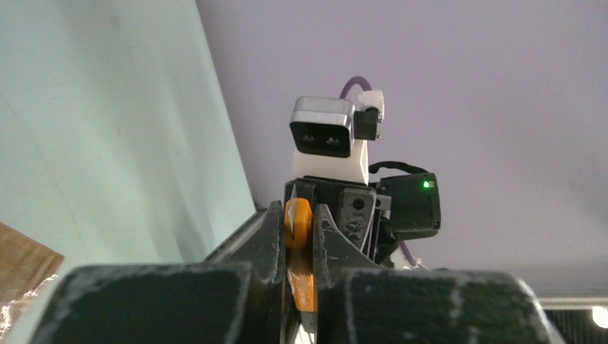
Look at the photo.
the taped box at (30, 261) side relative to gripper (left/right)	left
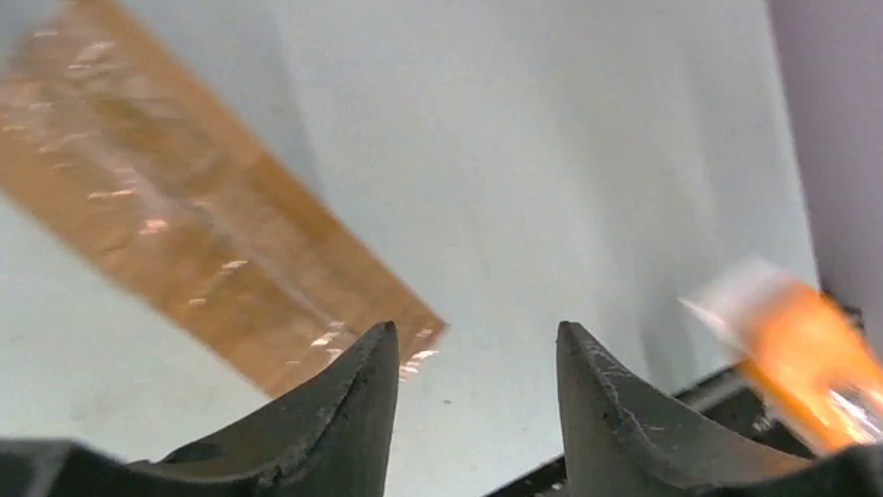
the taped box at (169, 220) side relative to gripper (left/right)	left
